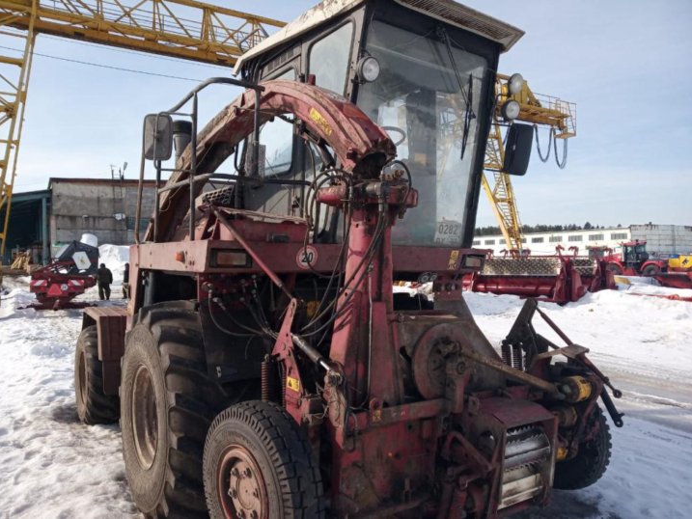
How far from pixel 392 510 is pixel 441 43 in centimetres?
317

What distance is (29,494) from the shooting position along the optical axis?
3654mm

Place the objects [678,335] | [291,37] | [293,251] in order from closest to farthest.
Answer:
[293,251] < [291,37] < [678,335]

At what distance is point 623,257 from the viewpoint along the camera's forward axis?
26.7m

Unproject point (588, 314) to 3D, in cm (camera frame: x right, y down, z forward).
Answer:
(600, 135, 1310)

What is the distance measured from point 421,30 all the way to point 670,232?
4308 cm

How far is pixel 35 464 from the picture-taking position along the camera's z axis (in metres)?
4.17

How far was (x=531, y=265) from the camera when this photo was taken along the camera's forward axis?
15.9 meters

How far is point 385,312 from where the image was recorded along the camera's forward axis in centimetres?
269

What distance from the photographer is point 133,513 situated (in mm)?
3446

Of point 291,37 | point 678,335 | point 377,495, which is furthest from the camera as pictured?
point 678,335

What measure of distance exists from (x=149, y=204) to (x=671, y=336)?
30457mm

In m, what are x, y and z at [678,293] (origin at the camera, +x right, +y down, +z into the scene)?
(9.64, 0.99, 15.31)

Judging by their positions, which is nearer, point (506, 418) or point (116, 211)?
point (506, 418)

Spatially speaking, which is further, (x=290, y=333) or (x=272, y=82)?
(x=272, y=82)

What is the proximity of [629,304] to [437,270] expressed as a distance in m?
11.4

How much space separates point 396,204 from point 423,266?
4.34 feet

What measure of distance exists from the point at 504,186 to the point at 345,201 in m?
29.0

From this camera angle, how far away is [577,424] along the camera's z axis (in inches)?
126

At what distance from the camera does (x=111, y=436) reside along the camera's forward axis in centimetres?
489

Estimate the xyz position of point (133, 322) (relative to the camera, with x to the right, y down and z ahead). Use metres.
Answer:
(-1.68, 0.50, 4.17)

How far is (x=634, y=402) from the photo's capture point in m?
6.27

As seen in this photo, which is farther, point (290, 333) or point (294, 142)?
point (294, 142)
